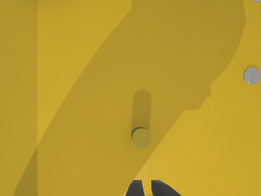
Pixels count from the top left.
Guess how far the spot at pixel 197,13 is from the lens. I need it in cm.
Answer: It's about 25.6 cm away.
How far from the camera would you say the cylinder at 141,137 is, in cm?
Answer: Somewhere near 21.8 cm.
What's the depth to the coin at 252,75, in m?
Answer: 0.250 m from the camera.
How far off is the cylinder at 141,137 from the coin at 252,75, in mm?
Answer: approx 166 mm
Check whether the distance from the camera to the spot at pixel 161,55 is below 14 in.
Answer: Yep
